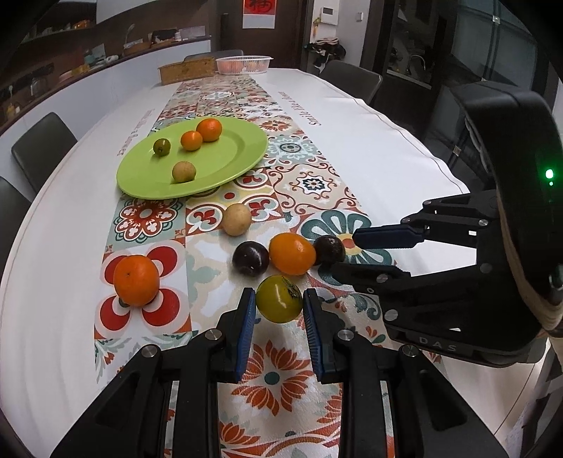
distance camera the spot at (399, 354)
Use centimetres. The camera is 6.4cm from the spot at (399, 354).
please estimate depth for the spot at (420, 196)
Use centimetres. Somewhere near 26.4cm.
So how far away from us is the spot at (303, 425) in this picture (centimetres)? About 10.5cm.
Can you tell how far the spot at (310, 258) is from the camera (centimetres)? I'd say 16.3cm.
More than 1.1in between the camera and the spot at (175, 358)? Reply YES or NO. YES
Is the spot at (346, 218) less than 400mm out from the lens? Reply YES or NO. YES
